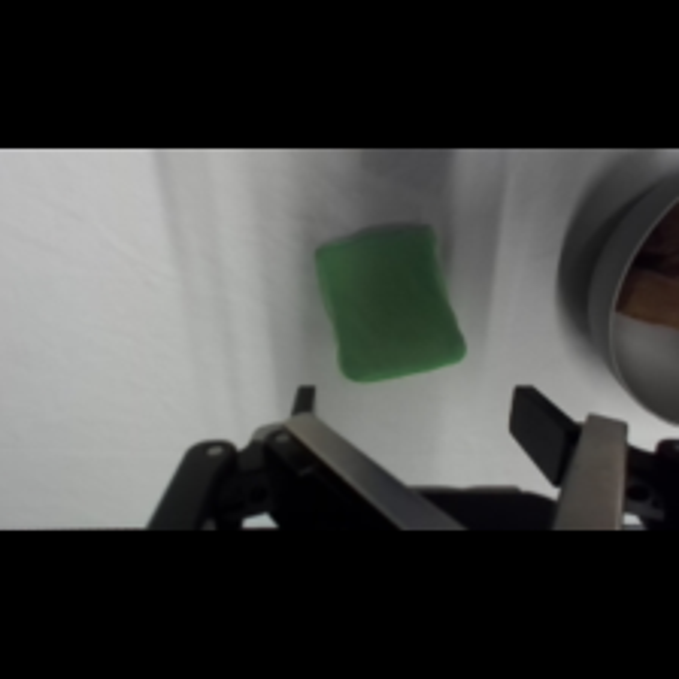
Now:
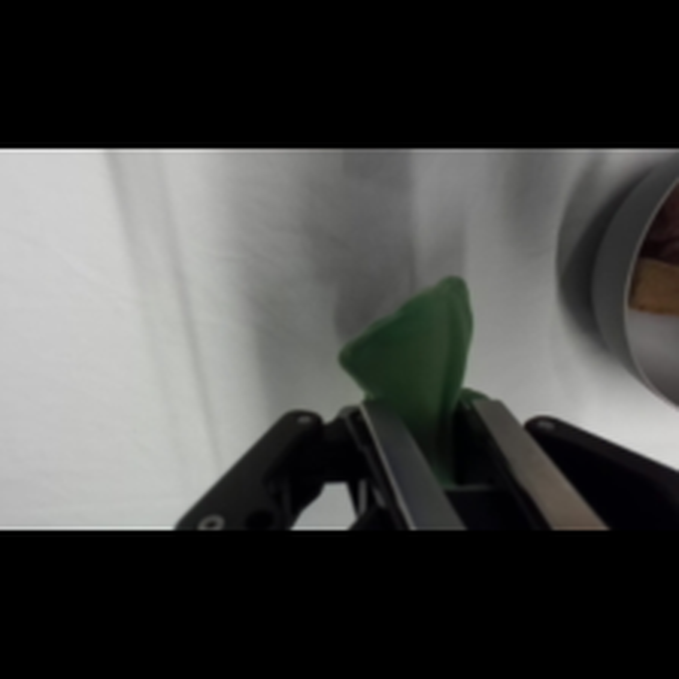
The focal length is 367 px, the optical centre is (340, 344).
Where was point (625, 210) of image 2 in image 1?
[628, 222]
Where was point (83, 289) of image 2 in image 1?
[121, 262]
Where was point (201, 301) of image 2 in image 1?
[225, 279]
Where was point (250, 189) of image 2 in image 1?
[273, 179]
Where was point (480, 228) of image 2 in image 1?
[488, 228]
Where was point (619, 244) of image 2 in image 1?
[616, 256]
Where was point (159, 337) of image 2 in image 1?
[186, 309]
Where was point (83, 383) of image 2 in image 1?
[119, 344]
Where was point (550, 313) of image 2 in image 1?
[548, 312]
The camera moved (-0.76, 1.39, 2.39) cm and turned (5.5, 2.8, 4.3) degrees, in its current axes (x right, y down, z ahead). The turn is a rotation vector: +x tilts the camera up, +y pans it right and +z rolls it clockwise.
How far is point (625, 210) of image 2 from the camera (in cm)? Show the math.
In image 1: (628, 222)
Lens distortion: small
Corrected for the turn = (628, 222) rotated by (-5.5, -2.8, -4.3) degrees = (585, 244)
Parallax in x = 585 - 625 = -40 px
Pixels from centre = 585 - 340 = 245 px
Depth = (focal length * move right - pixels from centre * move ahead) / parallax = (367 * (-0.76) - 245 * 2.39) / (-40) = (-278.92 - 585.55) / (-40) = -864.47 / (-40) = 21.6 cm
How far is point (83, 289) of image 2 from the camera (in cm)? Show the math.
In image 1: (121, 262)
Lens distortion: small
Corrected for the turn = (121, 262) rotated by (-5.5, -2.8, -4.3) degrees = (95, 314)
Parallax in y = 314 - 289 = 25 px
Pixels from centre = 314 - 344 = -30 px
Depth = (focal length * move down - pixels from centre * move ahead) / parallax = (367 * 1.39 - (-30) * 2.39) / 25 = (510.13 - (-71.7)) / 25 = 581.83 / 25 = 23.3 cm
